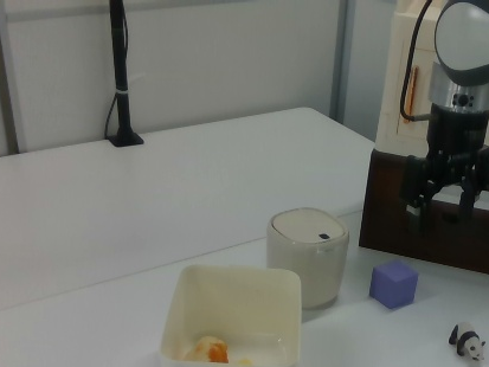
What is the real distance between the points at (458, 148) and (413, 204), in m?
0.089
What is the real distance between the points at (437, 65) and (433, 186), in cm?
15.0
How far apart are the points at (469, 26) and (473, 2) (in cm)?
2.4
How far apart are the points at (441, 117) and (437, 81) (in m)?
0.048
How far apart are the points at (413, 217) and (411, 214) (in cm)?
0.5
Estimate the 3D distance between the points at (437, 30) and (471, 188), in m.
0.278
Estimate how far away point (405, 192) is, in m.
0.937
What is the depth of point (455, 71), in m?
0.754
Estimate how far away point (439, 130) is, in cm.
90.7
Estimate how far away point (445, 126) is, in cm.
89.8
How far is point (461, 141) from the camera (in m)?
0.901
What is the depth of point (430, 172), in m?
0.947
